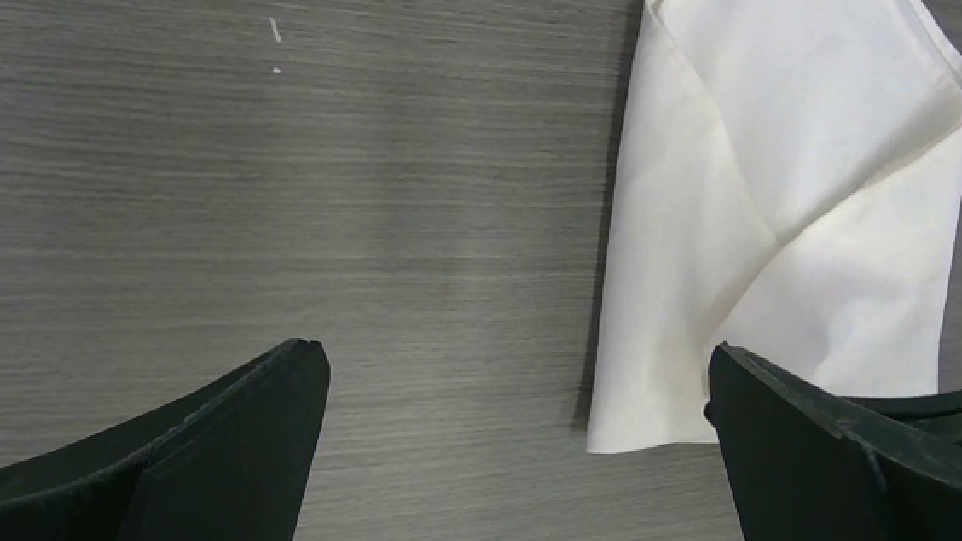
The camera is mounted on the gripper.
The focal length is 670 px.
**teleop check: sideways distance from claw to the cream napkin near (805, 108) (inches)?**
right 6.4

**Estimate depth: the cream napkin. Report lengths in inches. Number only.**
15.1

